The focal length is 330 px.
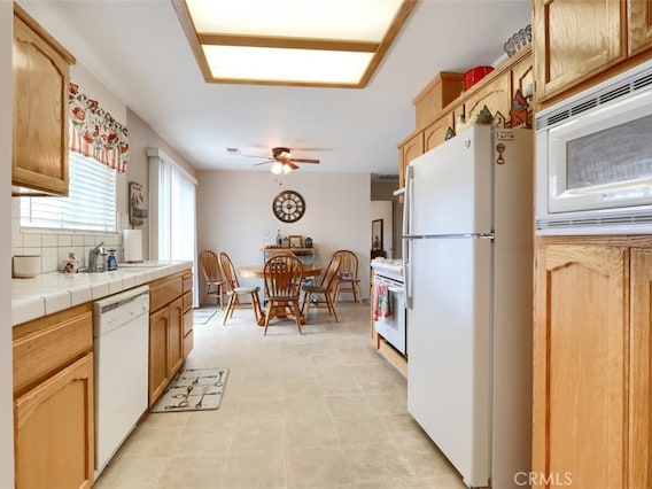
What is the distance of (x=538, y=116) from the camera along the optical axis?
3.57 ft

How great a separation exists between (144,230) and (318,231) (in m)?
3.00

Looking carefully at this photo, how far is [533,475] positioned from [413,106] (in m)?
2.70

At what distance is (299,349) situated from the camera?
3326 mm

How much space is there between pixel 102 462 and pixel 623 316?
1.97 meters

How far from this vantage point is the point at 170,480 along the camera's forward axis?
1485mm

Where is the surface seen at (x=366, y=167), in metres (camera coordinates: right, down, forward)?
(0.68, -1.29, 5.52)

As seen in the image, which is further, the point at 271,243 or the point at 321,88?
the point at 271,243

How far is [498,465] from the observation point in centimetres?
136

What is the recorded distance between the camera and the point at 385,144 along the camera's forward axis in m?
4.20

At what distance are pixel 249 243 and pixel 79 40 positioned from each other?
4003 millimetres

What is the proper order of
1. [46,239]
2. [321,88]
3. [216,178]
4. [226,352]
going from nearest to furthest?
[46,239] → [321,88] → [226,352] → [216,178]

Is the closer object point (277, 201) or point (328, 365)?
point (328, 365)

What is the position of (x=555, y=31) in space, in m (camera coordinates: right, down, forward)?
(0.71, -0.66, 1.04)

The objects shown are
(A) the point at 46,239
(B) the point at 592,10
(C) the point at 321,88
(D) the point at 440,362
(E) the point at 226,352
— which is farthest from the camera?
(E) the point at 226,352

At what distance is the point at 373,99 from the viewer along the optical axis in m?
2.82

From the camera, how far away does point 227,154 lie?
462cm

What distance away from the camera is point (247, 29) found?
198 centimetres

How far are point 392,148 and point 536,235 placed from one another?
355cm

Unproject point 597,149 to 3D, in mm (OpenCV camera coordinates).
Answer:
(732, -255, 900)

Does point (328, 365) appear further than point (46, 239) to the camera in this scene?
Yes

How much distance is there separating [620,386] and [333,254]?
5.11 meters

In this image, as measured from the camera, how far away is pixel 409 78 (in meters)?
2.44
